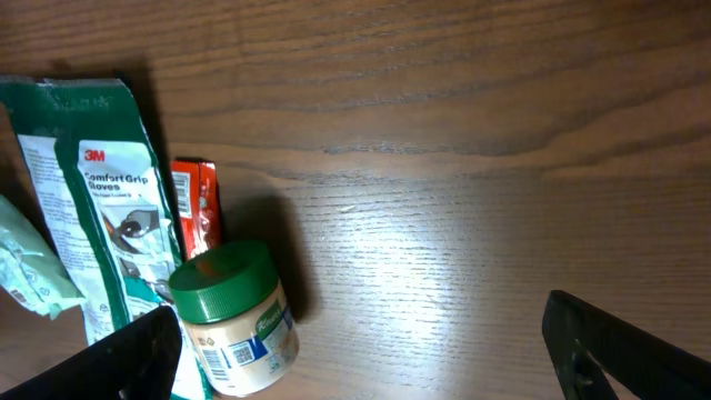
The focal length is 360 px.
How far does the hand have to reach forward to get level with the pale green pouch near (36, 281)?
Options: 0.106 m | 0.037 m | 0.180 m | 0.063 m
0.180 m
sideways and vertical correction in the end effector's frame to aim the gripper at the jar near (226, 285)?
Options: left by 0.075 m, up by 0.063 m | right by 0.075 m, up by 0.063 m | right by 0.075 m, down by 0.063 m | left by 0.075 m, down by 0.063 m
left by 0.075 m, down by 0.063 m
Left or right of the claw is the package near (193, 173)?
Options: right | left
left
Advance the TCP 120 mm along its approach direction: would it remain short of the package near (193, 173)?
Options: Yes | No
Yes
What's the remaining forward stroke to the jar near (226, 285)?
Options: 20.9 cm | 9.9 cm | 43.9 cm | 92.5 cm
9.9 cm
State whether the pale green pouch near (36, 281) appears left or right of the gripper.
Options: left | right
left
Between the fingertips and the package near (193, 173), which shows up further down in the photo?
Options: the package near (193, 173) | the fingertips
the fingertips
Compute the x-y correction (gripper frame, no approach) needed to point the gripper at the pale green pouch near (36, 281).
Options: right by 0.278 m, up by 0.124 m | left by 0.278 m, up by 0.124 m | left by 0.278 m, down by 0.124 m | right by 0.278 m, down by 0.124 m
left by 0.278 m, down by 0.124 m
